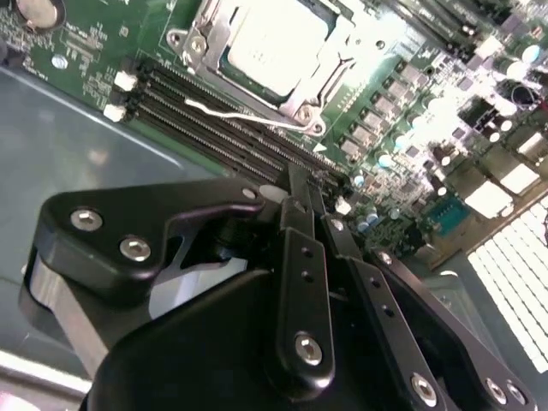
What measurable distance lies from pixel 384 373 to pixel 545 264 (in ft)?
0.495

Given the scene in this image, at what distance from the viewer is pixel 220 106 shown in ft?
0.656

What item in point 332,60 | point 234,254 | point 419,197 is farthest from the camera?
point 419,197

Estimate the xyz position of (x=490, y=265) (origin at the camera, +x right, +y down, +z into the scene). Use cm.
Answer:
(12.5, 3.5, 19.2)

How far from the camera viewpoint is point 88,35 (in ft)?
0.600

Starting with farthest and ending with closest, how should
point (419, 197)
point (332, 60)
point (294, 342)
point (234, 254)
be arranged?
1. point (419, 197)
2. point (332, 60)
3. point (234, 254)
4. point (294, 342)

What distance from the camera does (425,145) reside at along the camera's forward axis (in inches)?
8.23

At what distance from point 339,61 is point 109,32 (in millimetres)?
125

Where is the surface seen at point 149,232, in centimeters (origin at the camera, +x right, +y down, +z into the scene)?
(-2.8, 0.6, 7.6)

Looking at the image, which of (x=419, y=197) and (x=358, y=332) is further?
(x=419, y=197)

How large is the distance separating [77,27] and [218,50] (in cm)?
7.9

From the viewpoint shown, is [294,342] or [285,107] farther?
[285,107]

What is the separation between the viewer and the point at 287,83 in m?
0.184

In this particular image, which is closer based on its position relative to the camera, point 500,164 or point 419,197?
point 500,164

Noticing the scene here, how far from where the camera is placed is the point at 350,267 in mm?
97

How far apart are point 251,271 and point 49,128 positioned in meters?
0.157

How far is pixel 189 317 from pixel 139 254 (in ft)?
0.054

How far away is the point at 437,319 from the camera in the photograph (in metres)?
0.095

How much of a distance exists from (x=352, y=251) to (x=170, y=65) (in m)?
0.148

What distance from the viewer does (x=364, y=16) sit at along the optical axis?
171 millimetres

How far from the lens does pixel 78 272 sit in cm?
6.7

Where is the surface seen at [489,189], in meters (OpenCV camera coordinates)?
(0.123, -0.008, 0.191)

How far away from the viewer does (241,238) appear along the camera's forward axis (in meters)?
0.108
